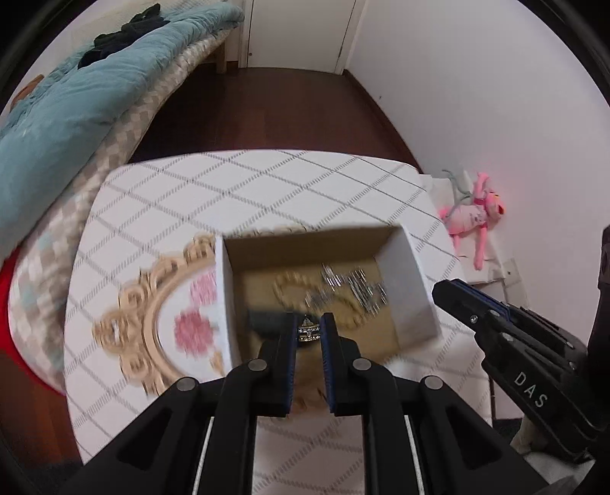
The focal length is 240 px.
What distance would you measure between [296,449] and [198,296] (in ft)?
0.607

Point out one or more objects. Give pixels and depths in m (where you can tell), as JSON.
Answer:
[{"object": "box", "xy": [413, 274], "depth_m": 0.209}, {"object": "sparkly ring", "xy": [309, 332]}]

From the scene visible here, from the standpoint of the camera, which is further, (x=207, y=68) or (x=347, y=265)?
(x=207, y=68)

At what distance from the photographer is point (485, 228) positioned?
0.607 meters

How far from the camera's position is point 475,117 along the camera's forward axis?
58.5 cm

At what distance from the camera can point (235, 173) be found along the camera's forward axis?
11.94 inches

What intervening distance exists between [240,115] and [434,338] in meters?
1.340

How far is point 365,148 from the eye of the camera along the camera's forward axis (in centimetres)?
112.5

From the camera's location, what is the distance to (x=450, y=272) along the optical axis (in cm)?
29.4

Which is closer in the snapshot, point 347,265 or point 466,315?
point 466,315

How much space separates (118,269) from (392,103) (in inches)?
58.75

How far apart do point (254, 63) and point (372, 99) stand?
41.88 inches

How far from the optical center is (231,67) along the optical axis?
1.406m

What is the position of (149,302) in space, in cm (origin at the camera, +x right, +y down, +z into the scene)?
(-16.9, 4.7, 20.8)

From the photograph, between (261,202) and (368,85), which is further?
(368,85)

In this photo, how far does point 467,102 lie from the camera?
59.6cm

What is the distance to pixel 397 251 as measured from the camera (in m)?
0.233

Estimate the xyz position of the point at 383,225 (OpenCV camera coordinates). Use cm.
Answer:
(7.4, -3.2, 21.5)
